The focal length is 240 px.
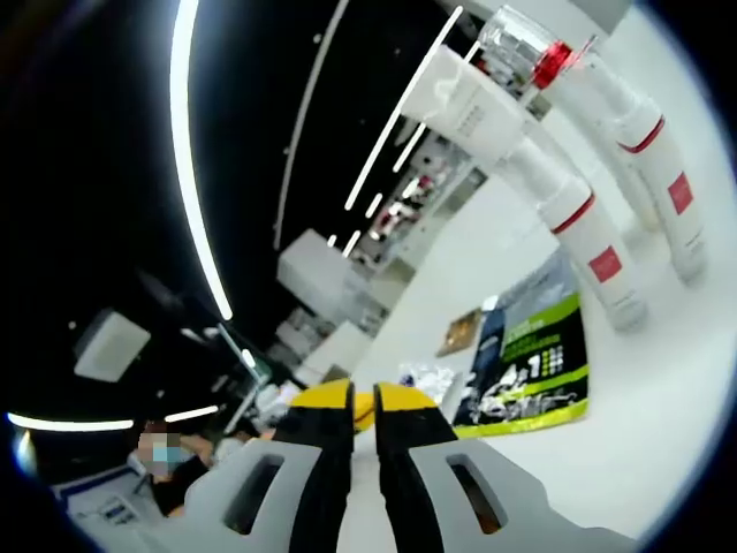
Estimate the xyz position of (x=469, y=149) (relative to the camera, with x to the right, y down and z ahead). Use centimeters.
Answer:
(6.8, -8.3, 13.5)

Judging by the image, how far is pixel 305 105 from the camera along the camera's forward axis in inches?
87.31

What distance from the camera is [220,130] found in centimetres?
182.2

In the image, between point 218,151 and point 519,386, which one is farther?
point 218,151

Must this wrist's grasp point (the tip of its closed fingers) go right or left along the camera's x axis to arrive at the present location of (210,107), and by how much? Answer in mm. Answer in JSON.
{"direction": "left", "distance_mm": 1463}

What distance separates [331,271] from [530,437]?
4.138 metres

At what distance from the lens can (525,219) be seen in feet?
0.976

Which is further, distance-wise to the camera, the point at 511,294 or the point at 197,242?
the point at 197,242

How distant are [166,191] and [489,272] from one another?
257.8 centimetres

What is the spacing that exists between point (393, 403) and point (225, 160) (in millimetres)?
2923

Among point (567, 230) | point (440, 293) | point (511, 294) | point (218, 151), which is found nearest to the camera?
point (567, 230)

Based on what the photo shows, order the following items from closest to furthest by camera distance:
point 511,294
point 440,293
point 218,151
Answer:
1. point 511,294
2. point 440,293
3. point 218,151

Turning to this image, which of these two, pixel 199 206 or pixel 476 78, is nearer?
pixel 476 78

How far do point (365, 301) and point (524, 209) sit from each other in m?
3.678

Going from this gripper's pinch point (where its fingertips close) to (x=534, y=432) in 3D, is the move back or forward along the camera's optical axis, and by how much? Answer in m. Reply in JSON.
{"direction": "back", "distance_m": 0.033}

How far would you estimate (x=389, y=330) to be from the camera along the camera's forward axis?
1.991 ft

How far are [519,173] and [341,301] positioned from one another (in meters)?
3.902

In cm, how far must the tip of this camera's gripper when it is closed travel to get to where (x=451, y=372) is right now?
13.8

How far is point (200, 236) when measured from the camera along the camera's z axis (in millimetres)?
2169

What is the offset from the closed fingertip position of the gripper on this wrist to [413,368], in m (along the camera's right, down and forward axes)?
(0.056, 0.075, 0.196)

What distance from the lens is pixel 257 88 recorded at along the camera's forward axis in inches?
67.99

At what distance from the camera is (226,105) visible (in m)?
1.637

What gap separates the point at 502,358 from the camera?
6.65 inches

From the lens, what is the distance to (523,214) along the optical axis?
0.314m

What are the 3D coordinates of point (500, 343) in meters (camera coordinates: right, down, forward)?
(0.118, 0.060, 0.186)

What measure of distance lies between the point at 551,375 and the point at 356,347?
205.6 cm

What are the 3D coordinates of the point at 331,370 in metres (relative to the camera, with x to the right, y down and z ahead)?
(-0.289, 0.786, 1.909)
